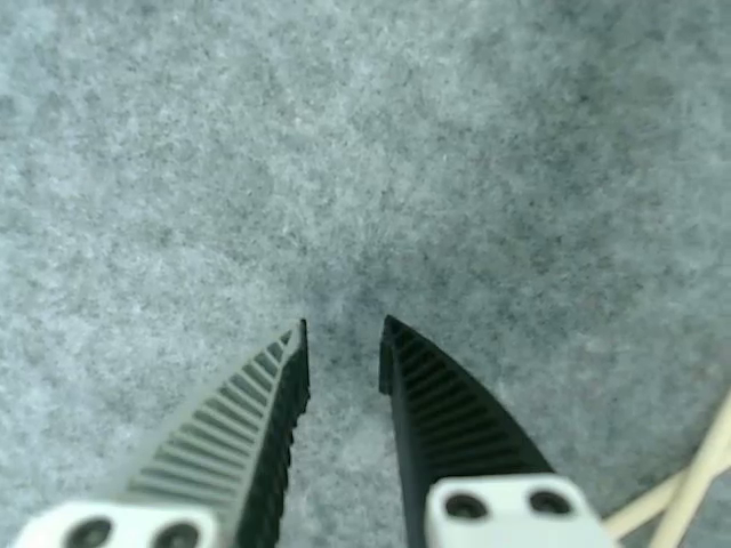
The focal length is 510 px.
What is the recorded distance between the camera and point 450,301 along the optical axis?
133 millimetres

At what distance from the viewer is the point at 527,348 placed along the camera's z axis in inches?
5.39

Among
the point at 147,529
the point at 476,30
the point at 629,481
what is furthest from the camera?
the point at 629,481

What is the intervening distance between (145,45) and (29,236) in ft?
0.174

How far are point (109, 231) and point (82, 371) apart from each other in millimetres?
37

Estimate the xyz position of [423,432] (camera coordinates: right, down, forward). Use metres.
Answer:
(0.011, 0.028, 0.093)

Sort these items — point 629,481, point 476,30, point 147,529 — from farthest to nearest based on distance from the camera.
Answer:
point 629,481 > point 476,30 > point 147,529

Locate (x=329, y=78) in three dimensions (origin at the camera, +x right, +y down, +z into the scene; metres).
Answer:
(-0.008, -0.046, 0.119)

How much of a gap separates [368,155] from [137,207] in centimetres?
5.6

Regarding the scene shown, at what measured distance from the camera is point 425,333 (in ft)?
0.440

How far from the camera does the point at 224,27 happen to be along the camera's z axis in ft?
0.378

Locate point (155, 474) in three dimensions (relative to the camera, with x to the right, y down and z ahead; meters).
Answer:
(-0.033, 0.031, 0.081)

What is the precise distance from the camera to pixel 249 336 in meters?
0.132

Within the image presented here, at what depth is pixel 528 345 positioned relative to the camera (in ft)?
0.449

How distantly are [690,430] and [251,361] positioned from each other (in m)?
0.124

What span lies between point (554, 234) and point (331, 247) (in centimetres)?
5.6

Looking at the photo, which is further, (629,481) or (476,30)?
(629,481)

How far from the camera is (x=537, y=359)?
0.138 meters

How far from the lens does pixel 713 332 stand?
139mm

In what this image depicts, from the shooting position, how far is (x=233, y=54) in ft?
0.382

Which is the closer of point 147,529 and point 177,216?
point 147,529

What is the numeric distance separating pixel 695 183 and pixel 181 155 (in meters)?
0.126

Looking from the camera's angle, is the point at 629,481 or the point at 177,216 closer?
the point at 177,216
